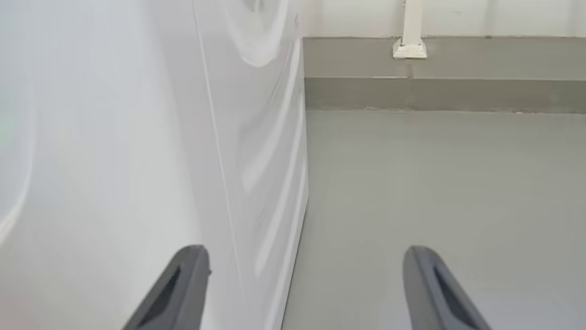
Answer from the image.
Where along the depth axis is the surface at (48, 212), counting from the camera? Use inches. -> The surface at (48, 212) sits about 12.0 in away.
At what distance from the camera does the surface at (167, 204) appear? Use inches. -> Roughly 11.3 in.
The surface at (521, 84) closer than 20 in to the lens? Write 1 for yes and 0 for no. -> 0
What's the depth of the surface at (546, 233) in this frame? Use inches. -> Estimated at 28.8 in.
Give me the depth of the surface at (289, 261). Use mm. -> Depth: 642 mm.
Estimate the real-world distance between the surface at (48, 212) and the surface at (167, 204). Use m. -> Looks like 0.081 m.
